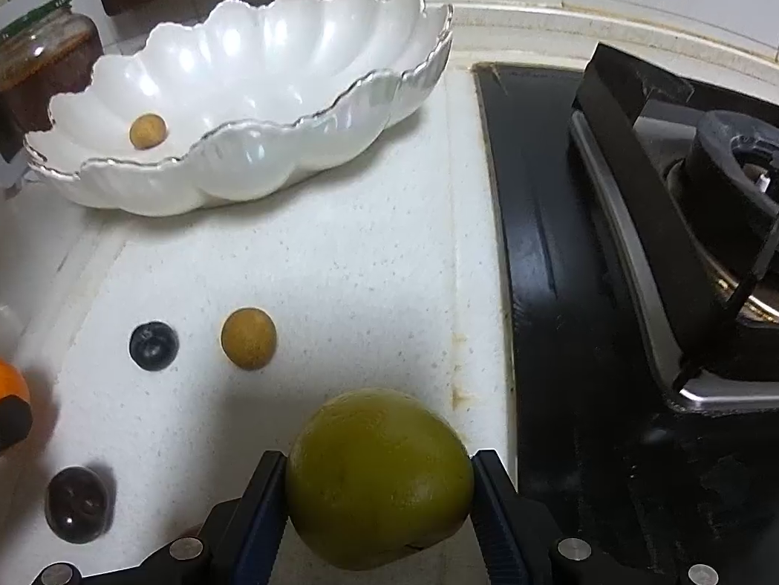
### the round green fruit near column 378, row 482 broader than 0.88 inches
yes

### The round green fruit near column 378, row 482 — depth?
4 inches

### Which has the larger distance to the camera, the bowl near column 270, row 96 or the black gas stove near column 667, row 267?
the bowl

